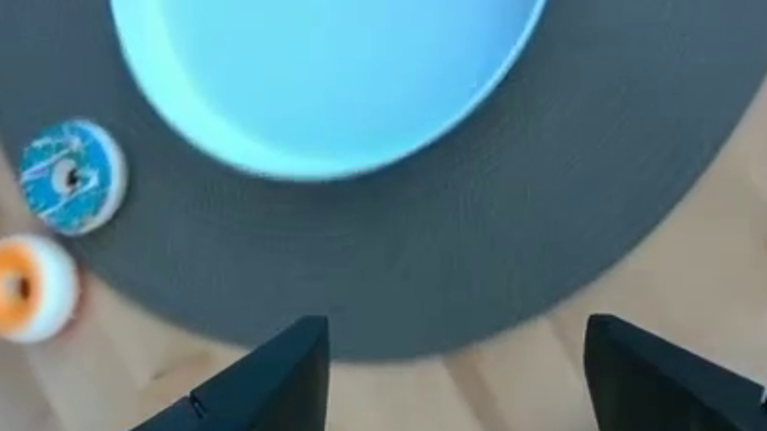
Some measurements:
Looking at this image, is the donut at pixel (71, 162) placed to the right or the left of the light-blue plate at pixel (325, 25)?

Left.

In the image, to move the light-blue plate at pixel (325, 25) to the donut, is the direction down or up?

Down.

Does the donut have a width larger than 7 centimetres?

No.

